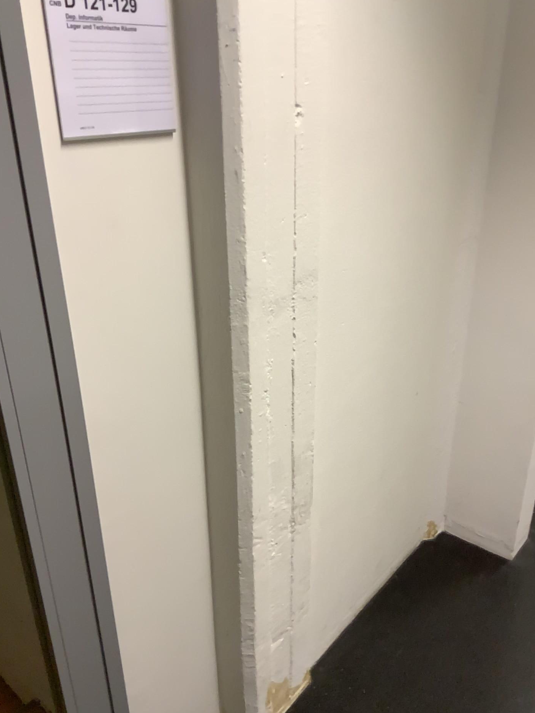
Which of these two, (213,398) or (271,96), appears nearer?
(271,96)

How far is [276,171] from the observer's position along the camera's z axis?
1070mm

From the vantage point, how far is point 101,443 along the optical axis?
109 centimetres

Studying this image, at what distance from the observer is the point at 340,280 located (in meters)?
1.34

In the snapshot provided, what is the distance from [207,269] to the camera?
1125 millimetres

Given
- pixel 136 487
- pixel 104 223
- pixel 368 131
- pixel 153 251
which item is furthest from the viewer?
pixel 368 131

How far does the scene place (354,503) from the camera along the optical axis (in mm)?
1713

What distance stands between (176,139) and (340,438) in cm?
83

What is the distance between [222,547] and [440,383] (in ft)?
3.19

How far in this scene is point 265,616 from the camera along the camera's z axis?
1.49 metres

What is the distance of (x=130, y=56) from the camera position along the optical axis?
920mm

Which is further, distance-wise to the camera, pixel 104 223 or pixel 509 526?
pixel 509 526

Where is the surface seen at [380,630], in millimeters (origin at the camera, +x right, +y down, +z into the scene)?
(349, 849, 1886)

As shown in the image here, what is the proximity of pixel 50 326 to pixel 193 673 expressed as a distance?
101 cm

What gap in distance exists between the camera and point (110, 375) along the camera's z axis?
1.06m

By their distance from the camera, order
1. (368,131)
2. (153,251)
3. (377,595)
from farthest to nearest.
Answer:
(377,595) → (368,131) → (153,251)

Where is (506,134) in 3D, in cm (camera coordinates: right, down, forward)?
(67, -62, 169)

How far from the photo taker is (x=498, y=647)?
1.82 meters

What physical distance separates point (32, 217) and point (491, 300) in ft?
4.75

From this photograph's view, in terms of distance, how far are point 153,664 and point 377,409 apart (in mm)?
842

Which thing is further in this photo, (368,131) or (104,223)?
(368,131)

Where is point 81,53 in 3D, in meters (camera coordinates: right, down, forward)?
(-0.27, -0.43, 0.86)

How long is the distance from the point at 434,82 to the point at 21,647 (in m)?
1.85
